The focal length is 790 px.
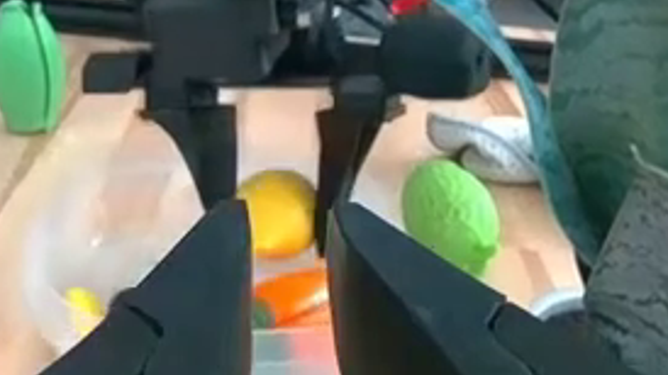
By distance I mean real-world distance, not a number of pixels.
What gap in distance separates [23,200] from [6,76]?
0.099m

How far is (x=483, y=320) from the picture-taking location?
0.076 meters

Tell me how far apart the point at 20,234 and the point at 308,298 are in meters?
0.177

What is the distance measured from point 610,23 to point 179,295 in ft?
0.434

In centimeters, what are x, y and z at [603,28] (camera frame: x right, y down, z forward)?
(5.8, -3.5, 17.7)

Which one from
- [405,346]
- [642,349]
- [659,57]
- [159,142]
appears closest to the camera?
[405,346]

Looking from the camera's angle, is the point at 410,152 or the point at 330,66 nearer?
the point at 330,66

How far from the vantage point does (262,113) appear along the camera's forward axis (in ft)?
1.966

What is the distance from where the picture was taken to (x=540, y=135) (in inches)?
8.99

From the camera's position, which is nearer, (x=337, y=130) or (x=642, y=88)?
(x=642, y=88)

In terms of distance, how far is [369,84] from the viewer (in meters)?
0.339

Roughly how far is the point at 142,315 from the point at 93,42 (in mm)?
676

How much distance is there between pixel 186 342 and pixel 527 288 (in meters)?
0.391

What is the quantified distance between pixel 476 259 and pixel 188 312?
0.368 m

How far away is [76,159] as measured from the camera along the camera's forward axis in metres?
0.496

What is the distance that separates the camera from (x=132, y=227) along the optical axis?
17.05 inches

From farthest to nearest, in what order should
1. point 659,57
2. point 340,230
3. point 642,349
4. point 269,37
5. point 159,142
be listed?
point 159,142, point 269,37, point 642,349, point 659,57, point 340,230

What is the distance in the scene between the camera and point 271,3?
0.301m

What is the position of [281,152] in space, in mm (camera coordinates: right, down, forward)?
(-37, -24, 543)

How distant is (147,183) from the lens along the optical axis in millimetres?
478

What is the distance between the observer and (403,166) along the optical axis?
54.9cm

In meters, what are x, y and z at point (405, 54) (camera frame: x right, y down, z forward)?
(0.029, -0.056, 0.336)
